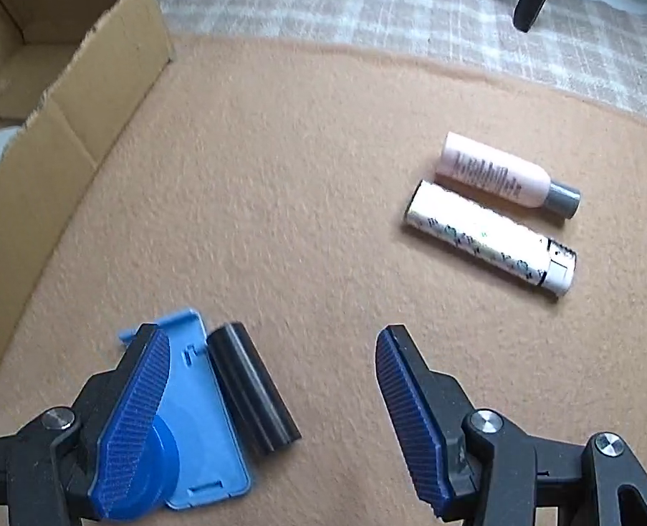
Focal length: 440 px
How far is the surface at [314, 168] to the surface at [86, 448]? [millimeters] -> 168 millimeters
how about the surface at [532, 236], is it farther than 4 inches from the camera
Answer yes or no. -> Yes.
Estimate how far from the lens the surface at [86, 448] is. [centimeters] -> About 6.8 centimeters from the camera.
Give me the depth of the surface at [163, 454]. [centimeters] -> The camera is 14.4 centimeters from the surface at [163, 454].
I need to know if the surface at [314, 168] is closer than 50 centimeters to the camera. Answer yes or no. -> Yes.
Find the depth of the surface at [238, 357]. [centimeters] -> It's roughly 16.0 centimeters from the lens.
